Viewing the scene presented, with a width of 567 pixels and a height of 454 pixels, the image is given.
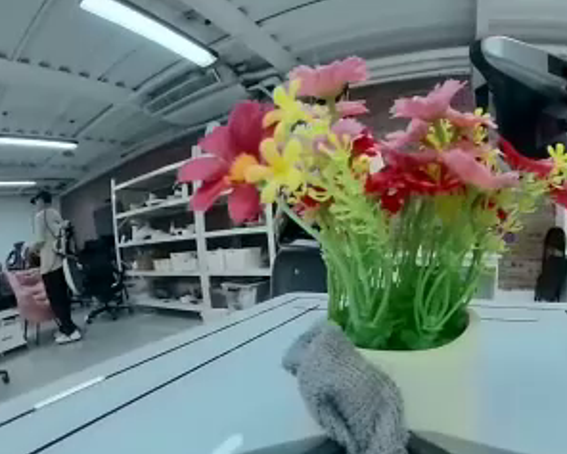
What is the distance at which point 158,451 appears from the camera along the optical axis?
6.38 inches

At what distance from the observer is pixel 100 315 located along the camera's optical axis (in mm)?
4384

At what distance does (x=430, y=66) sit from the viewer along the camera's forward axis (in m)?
2.51

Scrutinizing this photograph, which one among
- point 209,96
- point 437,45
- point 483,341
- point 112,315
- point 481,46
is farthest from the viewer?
point 112,315

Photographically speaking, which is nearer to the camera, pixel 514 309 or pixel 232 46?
pixel 514 309

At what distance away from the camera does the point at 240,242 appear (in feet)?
12.44

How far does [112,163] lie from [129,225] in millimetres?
1814

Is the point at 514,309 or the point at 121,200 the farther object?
the point at 121,200

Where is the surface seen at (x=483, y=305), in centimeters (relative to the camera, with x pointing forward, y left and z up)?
(40.0, -33.6, -12.5)

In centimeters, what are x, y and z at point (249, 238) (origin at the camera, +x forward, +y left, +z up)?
(372.2, 41.8, -13.8)

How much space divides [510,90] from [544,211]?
9.589 feet

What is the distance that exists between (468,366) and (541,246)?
293.0 cm

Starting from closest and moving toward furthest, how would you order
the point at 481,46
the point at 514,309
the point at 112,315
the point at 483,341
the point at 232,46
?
the point at 481,46
the point at 483,341
the point at 514,309
the point at 232,46
the point at 112,315

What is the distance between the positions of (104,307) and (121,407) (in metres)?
5.04

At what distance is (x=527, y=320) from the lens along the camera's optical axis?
11.79 inches

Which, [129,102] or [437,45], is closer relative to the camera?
[437,45]

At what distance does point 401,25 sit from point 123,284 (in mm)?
5027

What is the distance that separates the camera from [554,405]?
125mm

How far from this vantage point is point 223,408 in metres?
0.21

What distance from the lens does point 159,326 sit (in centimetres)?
355.8

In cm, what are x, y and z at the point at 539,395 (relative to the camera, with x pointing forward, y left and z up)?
(14.2, -19.5, -12.7)

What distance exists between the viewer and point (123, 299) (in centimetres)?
461.0

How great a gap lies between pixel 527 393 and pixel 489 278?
2462mm
